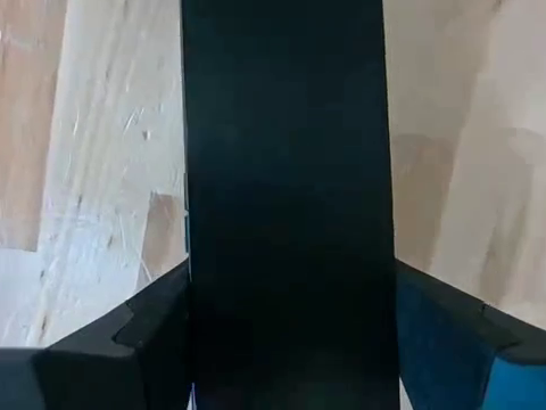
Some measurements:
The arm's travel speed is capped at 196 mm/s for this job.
Operator: Is point (187, 42) more remote from the camera than point (35, 259)?
Robot: no
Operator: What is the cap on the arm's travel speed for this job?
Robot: 196 mm/s
Operator: Could you figure out which of point (121, 129) and point (463, 369) is farther away?
Robot: point (121, 129)
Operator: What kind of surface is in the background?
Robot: A light wooden surface
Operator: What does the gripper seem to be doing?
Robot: It seems to be holding a long, dark, flat-looking object between its fingers.
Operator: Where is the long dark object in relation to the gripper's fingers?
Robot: Between the two fingers
Operator: What depth would a depth sensor at the camera report for the spot at (284, 171)? Roughly is fine.
Robot: approximately 9 cm
Operator: depth of point (173, 387)
Roughly is fine.
Robot: approximately 7 cm
